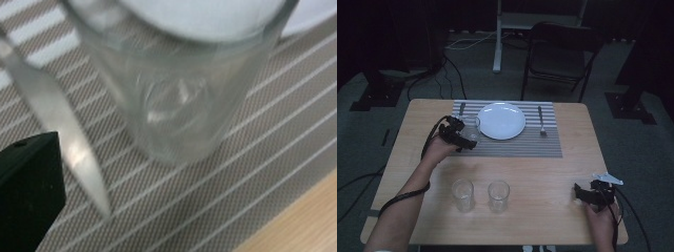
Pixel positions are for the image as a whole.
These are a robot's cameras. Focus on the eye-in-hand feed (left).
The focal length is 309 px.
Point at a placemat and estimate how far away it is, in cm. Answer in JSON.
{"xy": [305, 94], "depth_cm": 18.2}
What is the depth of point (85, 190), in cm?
16.2
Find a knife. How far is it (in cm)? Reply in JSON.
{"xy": [44, 99], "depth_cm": 17.8}
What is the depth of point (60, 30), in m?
0.194
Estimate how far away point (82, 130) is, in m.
0.172
